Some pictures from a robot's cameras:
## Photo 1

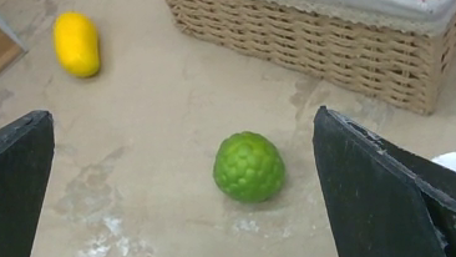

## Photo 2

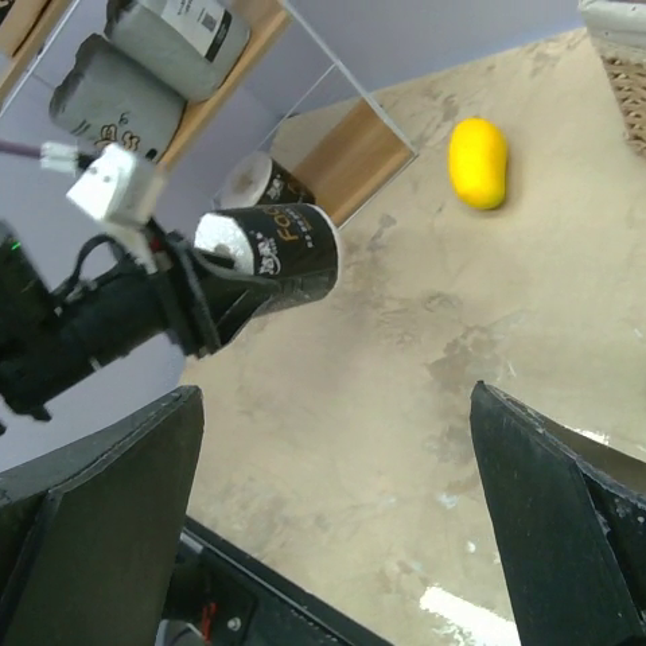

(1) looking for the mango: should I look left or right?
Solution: right
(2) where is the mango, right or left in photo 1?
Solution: left
